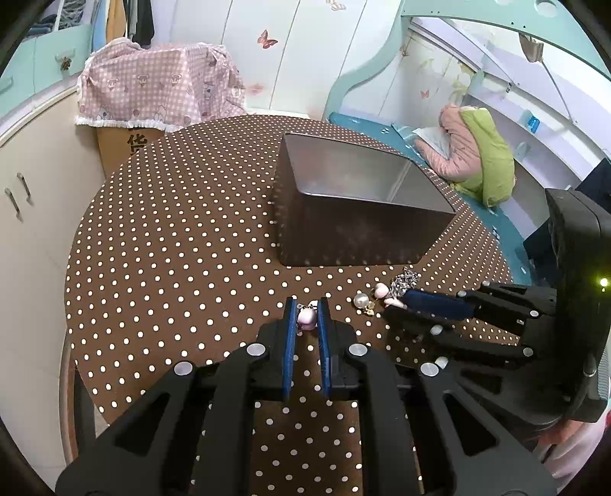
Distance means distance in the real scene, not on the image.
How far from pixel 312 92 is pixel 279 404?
166.5cm

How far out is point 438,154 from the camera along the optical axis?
1.20m

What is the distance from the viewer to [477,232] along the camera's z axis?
0.31 meters

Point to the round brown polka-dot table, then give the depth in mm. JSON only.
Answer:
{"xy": [172, 248], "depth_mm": 164}

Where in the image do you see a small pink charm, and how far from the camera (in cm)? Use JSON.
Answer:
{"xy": [306, 319], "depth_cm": 12.6}

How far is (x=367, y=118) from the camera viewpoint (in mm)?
1517

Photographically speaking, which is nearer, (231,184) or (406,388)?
(406,388)

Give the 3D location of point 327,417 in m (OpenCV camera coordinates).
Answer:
(0.013, 0.101, 0.111)

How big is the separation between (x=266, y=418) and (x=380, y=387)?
84 millimetres

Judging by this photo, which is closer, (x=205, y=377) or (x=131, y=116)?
(x=205, y=377)

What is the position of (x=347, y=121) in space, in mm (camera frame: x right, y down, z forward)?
(278, -818, 1377)

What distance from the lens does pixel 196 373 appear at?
0.06 metres

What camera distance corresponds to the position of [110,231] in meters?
0.15

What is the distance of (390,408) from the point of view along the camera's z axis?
0.05m

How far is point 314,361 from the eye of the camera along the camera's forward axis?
0.14 m

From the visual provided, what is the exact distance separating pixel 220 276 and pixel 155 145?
0.24 meters

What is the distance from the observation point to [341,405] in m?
0.12

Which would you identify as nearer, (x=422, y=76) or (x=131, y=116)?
(x=131, y=116)

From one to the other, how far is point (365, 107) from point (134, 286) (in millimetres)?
1763
